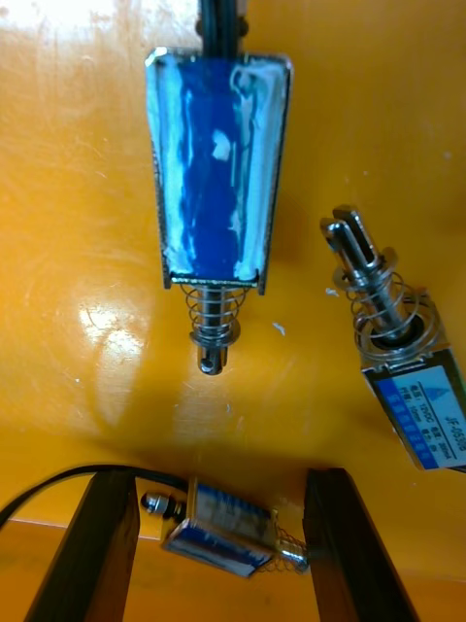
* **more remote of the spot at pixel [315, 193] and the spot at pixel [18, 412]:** the spot at pixel [18, 412]
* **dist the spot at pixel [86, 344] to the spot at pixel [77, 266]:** 1.9 cm
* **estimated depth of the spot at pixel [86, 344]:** 8.3 cm
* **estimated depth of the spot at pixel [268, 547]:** 10.6 cm
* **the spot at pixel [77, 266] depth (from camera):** 7.2 cm
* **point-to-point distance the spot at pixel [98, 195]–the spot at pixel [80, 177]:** 0.4 cm
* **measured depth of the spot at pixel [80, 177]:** 6.3 cm
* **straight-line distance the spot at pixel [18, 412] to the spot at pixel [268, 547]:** 7.7 cm
